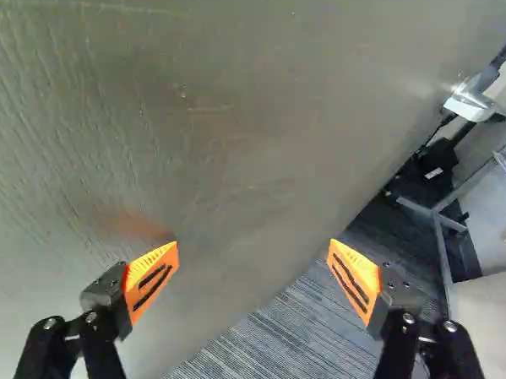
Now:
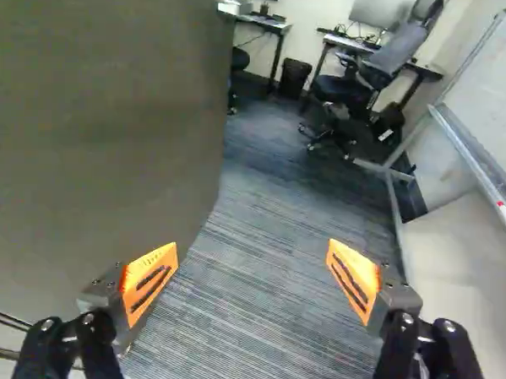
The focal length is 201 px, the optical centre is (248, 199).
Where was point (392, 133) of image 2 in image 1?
[441, 173]
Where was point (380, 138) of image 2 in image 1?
[427, 176]
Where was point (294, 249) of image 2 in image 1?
[323, 296]
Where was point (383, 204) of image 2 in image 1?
[431, 257]
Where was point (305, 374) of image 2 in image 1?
out of view
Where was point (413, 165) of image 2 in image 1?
[465, 213]
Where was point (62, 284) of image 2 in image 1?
hidden
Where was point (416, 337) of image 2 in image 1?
on the gripper
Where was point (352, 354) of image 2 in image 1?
out of view
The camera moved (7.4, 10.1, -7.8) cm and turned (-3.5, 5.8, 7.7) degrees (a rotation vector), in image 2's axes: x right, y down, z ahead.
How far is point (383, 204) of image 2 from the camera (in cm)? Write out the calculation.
Match in image 1: (431, 257)
Lens distortion: small
With the camera's turn undone = (431, 257) rotated by (3.5, -5.8, -7.7) degrees = (400, 219)
Shift in x = 400 - 383 = 17 px
Pixels from centre = 400 - 248 = 152 px
Depth = (focal length * move right - pixels from centre * move ahead) / shift = (201 * 7.4 - 152 * (-7.8)) / 17 = (1487.4 - (-1185.6)) / 17 = 2673 / 17 = 157.2 cm
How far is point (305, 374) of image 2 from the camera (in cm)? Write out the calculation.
Match in image 1: out of view, so can't triangulate
Depth by eye ≈ 82.0 cm
